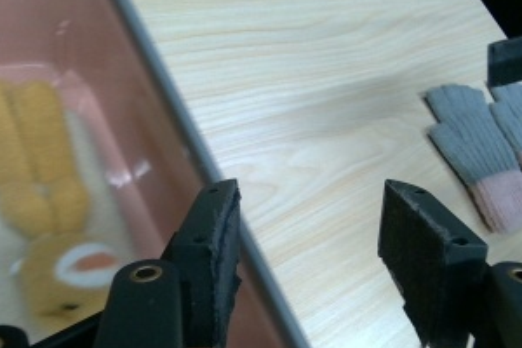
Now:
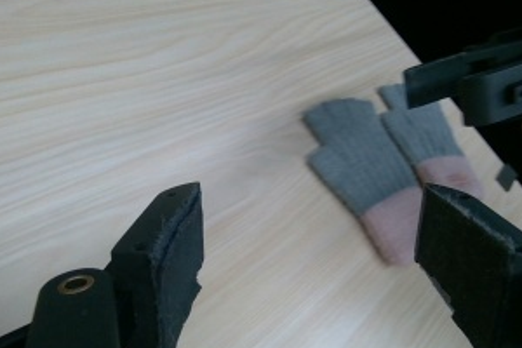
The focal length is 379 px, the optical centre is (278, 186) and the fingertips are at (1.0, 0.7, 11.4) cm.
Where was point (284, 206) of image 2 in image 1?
[408, 166]
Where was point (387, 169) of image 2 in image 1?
[494, 151]
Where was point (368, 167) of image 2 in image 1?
[478, 146]
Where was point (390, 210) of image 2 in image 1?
[497, 185]
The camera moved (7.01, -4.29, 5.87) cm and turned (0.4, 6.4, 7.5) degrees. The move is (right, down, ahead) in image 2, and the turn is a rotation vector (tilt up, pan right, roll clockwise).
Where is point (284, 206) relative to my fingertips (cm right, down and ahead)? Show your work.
In image 1: (408, 166)
Lens distortion: small
Without the rotation = (408, 166) rotated by (-0.4, -6.4, -7.5) degrees = (359, 156)
Parallax in x = 359 − 284 = 75 px
Pixels from centre = 359 − 278 = 81 px
Depth = (focal length × move right − pixels from centre × move ahead) ÷ parallax = (379 × 7.01 − 81 × 5.87) ÷ 75 = (2656.79 − 475.47) ÷ 75 = 2181.32 ÷ 75 = 29.1 cm
Right of the camera = (x − centre x) × depth ÷ focal length = (284 − 278) × 29.1 ÷ 379 = 0.5 cm
Down from the camera = (y − centre y) × depth ÷ focal length = (206 − 186) × 29.1 ÷ 379 = 1.5 cm
From the fingertips = (right, down, depth) − fingertips = (0.5, 1.5, 29.1) − (1.0, 0.7, 11.4) = (-0.5, 0.8, 17.7) cm
Between the fingers? no
